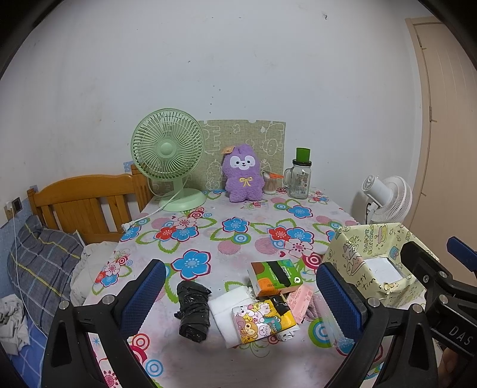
Operator: Dragging both straight at the camera, does the cartoon-printed tissue pack reach it after the green desk fan?
1: yes 2: no
Robot: 2: no
Operator: Which of the purple plush toy or the crumpled black plastic bag roll would a compact lightbox less easily hold for photographing?
1: the crumpled black plastic bag roll 2: the purple plush toy
Robot: 2: the purple plush toy
Operator: Between the crumpled black plastic bag roll and the green lid, which would max() with key set to pixel x return, the green lid or the crumpled black plastic bag roll?
1: the crumpled black plastic bag roll 2: the green lid
Robot: 2: the green lid
Operator: With only the camera's flash as light, would the green lid receive less flash light than the crumpled black plastic bag roll?
1: yes 2: no
Robot: 1: yes
Operator: If tape were laid horizontally from the left edge of the picture, which would it reach using less tape, the crumpled black plastic bag roll or the pink paper slip?
1: the crumpled black plastic bag roll 2: the pink paper slip
Robot: 1: the crumpled black plastic bag roll
Operator: If the robot pushed the cartoon-printed tissue pack sideways toward the green desk fan, would it push to the left or right, as seen by the camera?
1: left 2: right
Robot: 1: left
